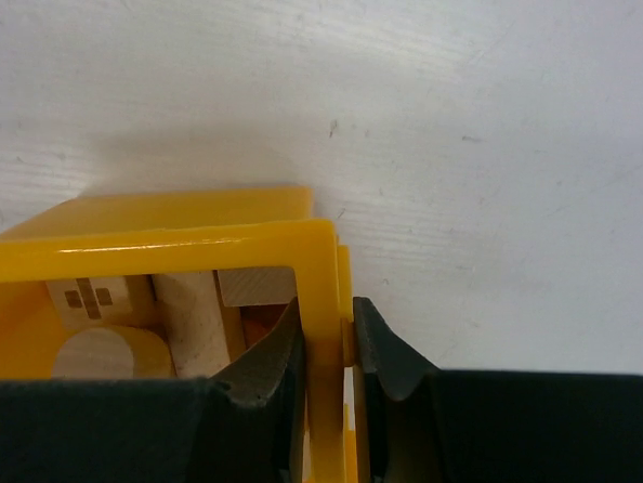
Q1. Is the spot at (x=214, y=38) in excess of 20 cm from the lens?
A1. No.

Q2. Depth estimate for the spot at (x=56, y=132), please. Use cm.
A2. 16.7 cm.

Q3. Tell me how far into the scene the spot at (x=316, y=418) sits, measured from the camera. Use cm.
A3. 12.0 cm.

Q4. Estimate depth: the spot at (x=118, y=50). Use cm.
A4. 15.9 cm.

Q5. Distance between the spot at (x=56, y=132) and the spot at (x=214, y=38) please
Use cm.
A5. 7.1 cm.

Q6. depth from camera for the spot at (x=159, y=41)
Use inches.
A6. 6.3 in.

